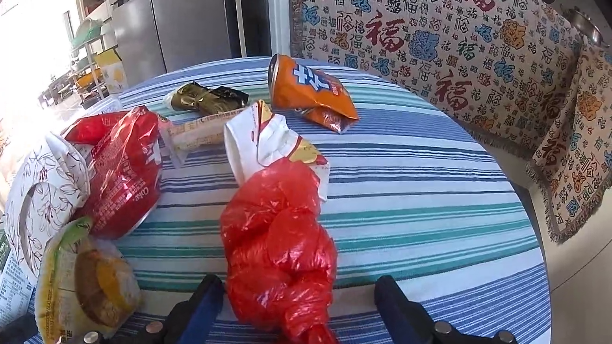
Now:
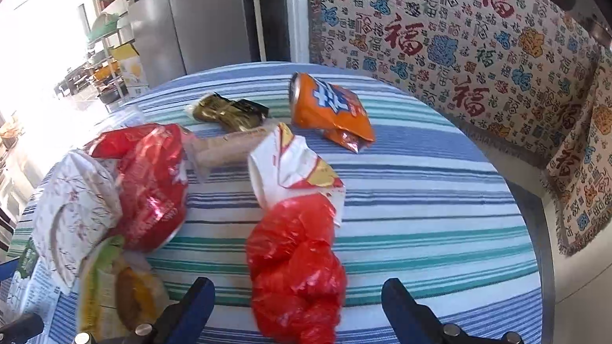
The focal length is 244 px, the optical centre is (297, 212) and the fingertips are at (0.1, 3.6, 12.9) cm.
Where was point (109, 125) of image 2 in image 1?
[86, 113]
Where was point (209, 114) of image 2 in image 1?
[187, 102]
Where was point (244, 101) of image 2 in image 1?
[223, 88]
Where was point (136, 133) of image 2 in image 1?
[113, 118]
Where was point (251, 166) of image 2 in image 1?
[227, 138]
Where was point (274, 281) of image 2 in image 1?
[251, 254]
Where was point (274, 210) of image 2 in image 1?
[252, 179]
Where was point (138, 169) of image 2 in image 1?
[111, 151]
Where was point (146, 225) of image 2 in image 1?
[115, 205]
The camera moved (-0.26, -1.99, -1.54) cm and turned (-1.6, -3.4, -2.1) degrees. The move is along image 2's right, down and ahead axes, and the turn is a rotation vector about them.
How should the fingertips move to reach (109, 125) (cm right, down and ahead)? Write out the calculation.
In image 1: (86, 113)
Lens distortion: too large to triangulate
Estimated depth ≈ 18.4 cm
Right of the camera ≈ -19.5 cm
Down from the camera ≈ -9.0 cm
Offset = (right, down, depth) − fingertips = (-19.5, -9.0, 18.4) − (0.1, 3.6, 12.9) = (-19.6, -12.6, 5.5) cm
Between the fingers? no
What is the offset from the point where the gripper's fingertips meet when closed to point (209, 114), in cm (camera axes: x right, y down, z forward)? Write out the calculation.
In image 1: (187, 102)
Lens distortion: too large to triangulate
Estimated depth ≈ 23.9 cm
Right of the camera ≈ -9.7 cm
Down from the camera ≈ -10.7 cm
Offset = (right, down, depth) − fingertips = (-9.7, -10.7, 23.9) − (0.1, 3.6, 12.9) = (-9.8, -14.3, 11.0) cm
Between the fingers? no
